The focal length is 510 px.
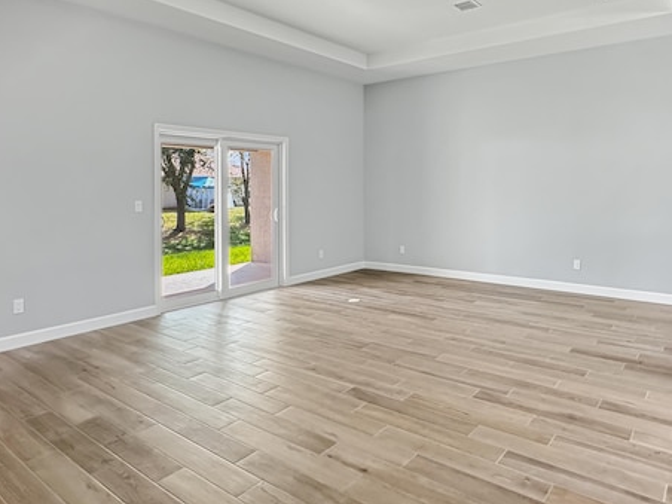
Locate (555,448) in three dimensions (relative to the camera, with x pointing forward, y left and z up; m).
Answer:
(2.62, -1.17, -1.05)

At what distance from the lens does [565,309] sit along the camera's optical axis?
5.60m

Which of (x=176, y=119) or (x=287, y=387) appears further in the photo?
(x=176, y=119)

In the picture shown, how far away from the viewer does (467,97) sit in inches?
288

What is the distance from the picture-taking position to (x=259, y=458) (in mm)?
2606

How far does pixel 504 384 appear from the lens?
3.50 m

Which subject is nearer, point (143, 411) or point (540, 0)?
point (143, 411)

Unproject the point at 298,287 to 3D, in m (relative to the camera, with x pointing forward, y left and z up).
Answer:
(7.15, 0.52, -0.51)

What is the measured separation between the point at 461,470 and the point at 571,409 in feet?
3.49

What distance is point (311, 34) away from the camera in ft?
20.9

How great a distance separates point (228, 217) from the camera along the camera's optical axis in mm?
6457

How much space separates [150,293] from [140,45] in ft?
8.46

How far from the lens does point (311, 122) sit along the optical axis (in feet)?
24.7

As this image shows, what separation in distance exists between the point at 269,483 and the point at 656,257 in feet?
18.0

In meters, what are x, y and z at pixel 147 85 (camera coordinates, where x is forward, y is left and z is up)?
(5.49, 1.95, 1.73)

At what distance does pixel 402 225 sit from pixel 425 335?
3644mm

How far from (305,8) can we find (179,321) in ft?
11.7

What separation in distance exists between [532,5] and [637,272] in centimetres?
333

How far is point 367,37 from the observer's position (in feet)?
21.3

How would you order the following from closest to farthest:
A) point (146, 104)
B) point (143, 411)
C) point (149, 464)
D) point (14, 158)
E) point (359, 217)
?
1. point (149, 464)
2. point (143, 411)
3. point (14, 158)
4. point (146, 104)
5. point (359, 217)

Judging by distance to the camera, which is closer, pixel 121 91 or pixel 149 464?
pixel 149 464

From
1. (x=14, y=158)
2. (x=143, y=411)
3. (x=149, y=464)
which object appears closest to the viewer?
(x=149, y=464)

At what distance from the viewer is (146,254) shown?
5.55 m
